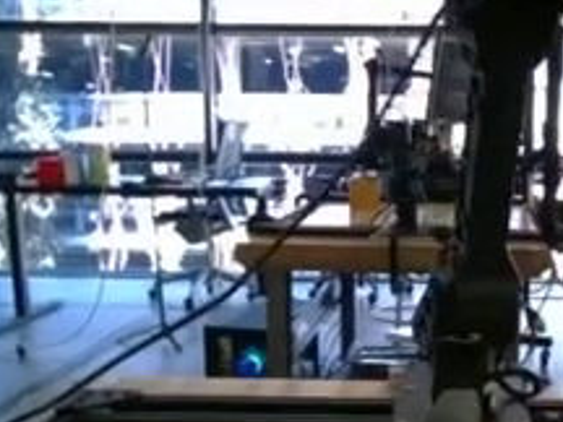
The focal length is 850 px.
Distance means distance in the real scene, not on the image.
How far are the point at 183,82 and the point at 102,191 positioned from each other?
74.9 centimetres

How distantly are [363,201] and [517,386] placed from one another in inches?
60.06

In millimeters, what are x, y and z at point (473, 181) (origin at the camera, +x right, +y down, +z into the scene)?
(161, -26, 696)

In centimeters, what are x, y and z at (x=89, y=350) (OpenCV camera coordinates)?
(-88.9, 67.6, 427.8)

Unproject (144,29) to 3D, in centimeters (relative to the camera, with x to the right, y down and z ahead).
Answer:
(-69.5, -96.3, 486.6)

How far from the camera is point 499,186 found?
69.4 cm

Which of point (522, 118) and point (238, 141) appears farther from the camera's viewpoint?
point (238, 141)

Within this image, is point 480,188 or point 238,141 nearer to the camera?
point 480,188

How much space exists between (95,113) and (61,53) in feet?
1.159

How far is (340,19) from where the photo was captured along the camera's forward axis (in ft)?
15.495

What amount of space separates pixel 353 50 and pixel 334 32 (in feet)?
0.450

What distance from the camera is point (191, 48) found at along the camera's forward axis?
190.13 inches

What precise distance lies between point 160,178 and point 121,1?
99.8 cm

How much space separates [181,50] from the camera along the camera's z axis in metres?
4.839

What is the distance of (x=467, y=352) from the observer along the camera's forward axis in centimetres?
74.5

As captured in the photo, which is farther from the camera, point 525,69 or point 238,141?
point 238,141

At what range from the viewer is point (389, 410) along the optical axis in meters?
0.816

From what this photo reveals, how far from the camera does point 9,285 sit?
5072 millimetres

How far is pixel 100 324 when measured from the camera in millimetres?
4656

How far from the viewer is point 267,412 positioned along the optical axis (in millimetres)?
825

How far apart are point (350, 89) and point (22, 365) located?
215.4 centimetres
